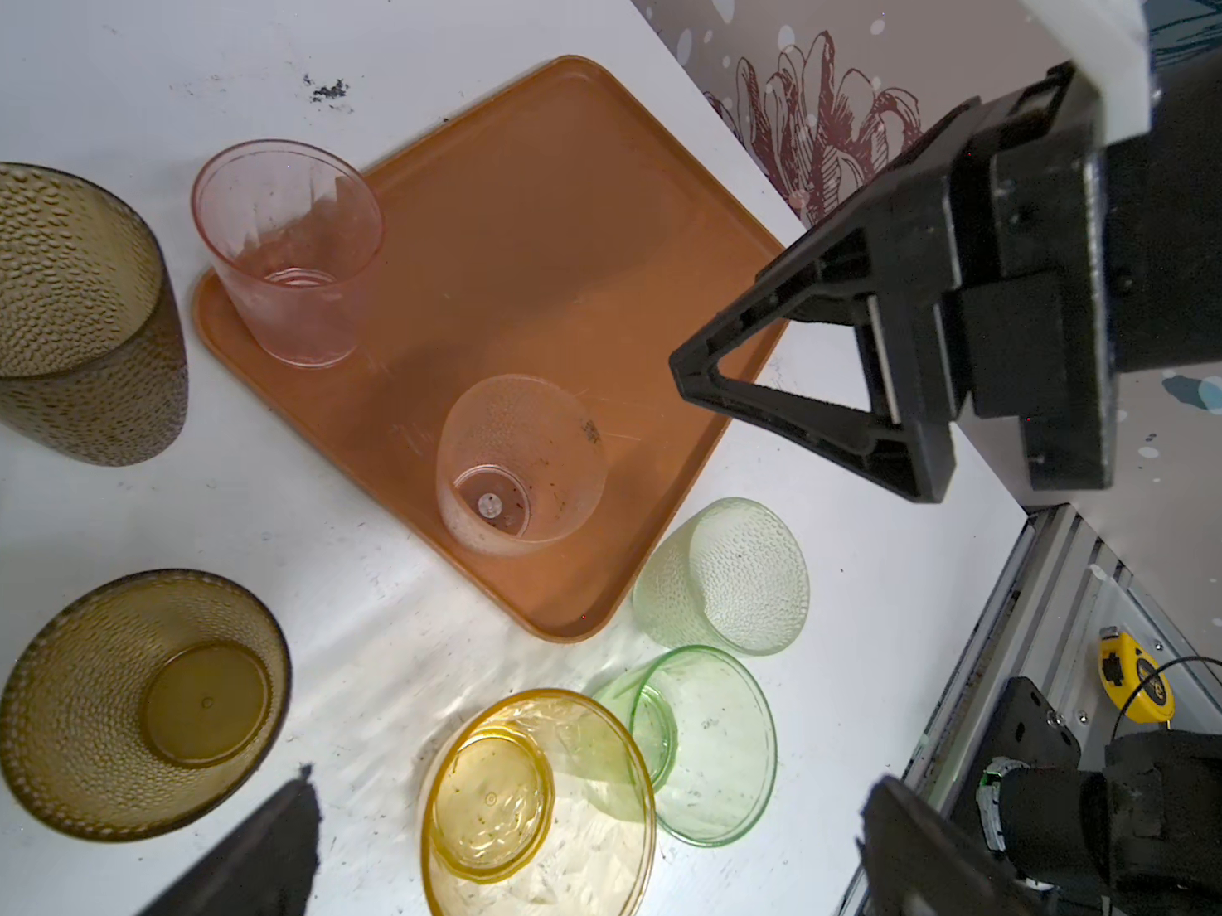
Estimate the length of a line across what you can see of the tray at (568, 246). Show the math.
Real size ≈ 27.4 cm
Edge pixels: (367, 173), (697, 474)
Size in pixels = √((697 − 367)² + (474 − 173)²) = 447 px
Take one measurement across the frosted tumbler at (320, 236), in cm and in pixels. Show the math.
Real size ≈ 7.5 cm
Edge pixels: (223, 285), (379, 207)
Size in pixels = √((379 − 223)² + (285 − 207)²) = 174 px
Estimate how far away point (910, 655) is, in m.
0.402
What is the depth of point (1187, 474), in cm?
46.8
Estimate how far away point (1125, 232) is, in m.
0.107
